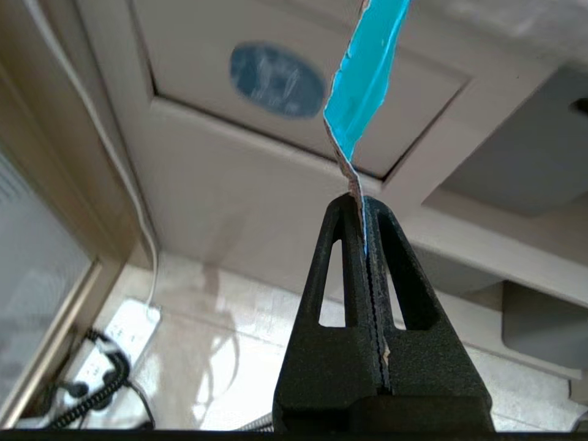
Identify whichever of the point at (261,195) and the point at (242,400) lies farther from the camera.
That's the point at (242,400).

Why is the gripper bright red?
It isn't red; it's black.

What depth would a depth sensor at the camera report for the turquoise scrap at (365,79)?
Maybe 0.112 m.

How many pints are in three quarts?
Six pints

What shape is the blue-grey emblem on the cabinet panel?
Oval

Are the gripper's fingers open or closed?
The fingers are closed together around a thin piece of material.

